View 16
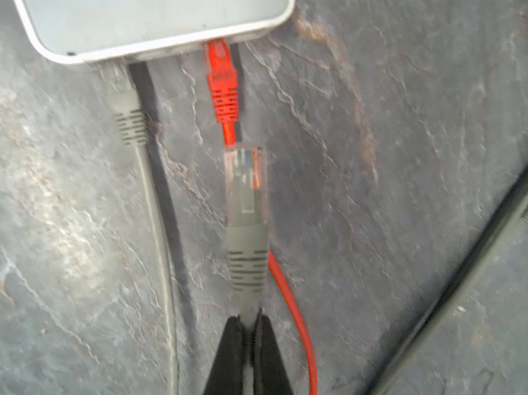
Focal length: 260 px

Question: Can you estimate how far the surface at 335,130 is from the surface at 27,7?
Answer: 15.1 cm

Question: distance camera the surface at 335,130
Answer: 16.2 cm

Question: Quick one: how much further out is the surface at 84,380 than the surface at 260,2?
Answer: 4.0 cm

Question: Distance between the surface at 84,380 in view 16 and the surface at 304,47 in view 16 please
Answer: 21.2 cm

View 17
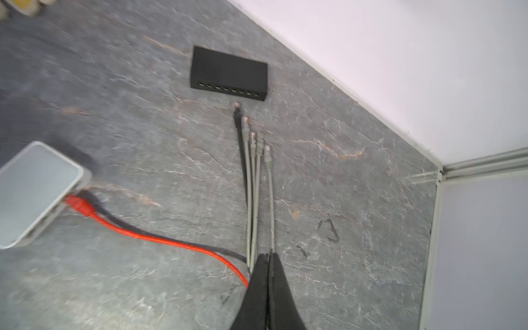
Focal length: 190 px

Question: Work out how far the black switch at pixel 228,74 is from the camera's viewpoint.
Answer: 33.6 cm

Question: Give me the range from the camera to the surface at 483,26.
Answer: 28.7 cm

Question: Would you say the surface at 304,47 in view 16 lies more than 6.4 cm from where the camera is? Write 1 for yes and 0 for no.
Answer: 1

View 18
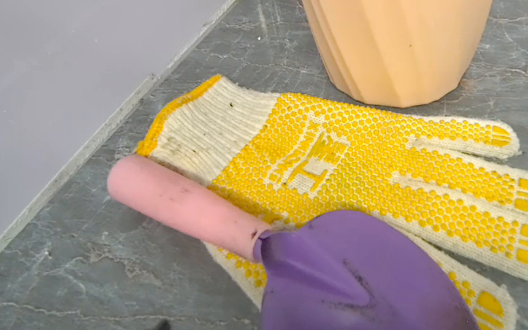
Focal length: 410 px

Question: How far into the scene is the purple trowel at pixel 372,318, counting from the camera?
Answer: 16.6 cm

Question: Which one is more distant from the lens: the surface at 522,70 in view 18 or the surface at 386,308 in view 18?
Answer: the surface at 522,70 in view 18

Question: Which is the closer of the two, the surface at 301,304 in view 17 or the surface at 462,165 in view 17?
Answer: the surface at 301,304 in view 17

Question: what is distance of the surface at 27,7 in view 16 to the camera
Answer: 8.2 cm

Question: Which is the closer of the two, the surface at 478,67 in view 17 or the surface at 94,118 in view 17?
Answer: the surface at 94,118 in view 17

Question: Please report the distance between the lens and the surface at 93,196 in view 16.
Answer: 12.3 cm

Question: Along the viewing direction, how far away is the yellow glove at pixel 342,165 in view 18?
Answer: 23.7 cm

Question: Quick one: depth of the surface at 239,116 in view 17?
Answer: 33.7 cm

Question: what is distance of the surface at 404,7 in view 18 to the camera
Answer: 19.7 cm

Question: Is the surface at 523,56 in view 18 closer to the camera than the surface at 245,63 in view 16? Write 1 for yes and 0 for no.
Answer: 0

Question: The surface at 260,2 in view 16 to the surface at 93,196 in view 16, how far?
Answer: 11.3 cm

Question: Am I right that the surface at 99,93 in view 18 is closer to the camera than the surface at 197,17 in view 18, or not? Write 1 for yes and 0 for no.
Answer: 1

